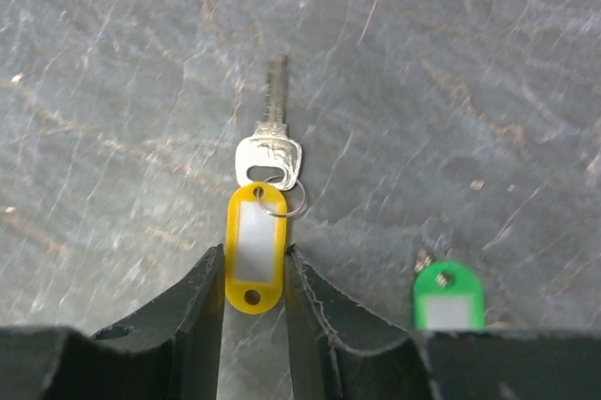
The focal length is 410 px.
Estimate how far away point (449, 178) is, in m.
0.147
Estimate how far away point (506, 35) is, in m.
0.147
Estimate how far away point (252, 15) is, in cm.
16.1
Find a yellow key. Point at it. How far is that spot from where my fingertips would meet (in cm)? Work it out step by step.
Where the fingertips would meet: at (254, 254), depth ≈ 15.0 cm
Yellow key: at (256, 230), depth ≈ 15.2 cm
Forward = object depth - fingertip depth = 15.2 - 15.0 = 0.2 cm
Right of the fingertips ≈ 0.1 cm
Down from the fingertips ≈ -0.9 cm
Straight-line distance = sqrt(forward^2 + right^2 + down^2) = sqrt(0.2^2 + 0.1^2 + (-0.9)^2) = 0.9 cm
